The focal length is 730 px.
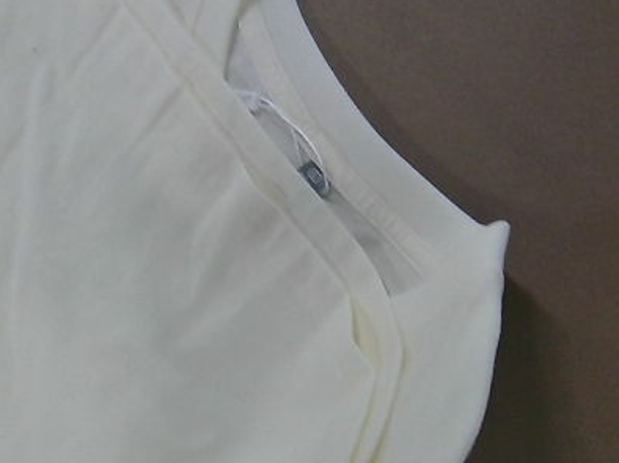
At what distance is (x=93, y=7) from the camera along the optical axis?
1.133 ft

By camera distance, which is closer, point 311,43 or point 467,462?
point 467,462

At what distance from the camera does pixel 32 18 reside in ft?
1.17

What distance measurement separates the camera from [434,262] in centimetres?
28.3

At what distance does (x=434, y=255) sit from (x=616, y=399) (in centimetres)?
8.4

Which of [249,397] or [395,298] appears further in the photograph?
[249,397]

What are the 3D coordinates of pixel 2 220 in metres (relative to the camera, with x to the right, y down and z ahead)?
(-0.152, -0.005, 0.356)

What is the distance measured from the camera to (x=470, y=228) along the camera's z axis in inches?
11.07

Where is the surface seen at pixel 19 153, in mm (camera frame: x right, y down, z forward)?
(-143, -39, 355)

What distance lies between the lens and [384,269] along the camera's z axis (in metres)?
0.29

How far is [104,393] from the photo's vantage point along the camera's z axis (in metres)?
0.33

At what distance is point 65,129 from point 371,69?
5.93 inches

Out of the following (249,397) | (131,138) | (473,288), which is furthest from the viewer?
(131,138)

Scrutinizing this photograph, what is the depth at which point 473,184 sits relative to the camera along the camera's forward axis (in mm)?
288

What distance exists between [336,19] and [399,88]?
41 mm

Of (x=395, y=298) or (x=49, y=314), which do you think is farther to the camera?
(x=49, y=314)

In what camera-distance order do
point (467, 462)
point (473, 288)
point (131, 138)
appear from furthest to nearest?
point (131, 138) > point (467, 462) > point (473, 288)

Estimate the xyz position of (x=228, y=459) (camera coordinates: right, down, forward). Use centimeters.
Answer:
(-3.5, 9.8, 30.7)

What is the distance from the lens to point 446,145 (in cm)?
29.2

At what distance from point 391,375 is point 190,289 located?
101 mm

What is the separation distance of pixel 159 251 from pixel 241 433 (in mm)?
89

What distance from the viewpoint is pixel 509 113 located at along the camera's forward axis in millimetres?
285

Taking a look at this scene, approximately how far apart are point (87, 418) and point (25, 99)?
0.16 m
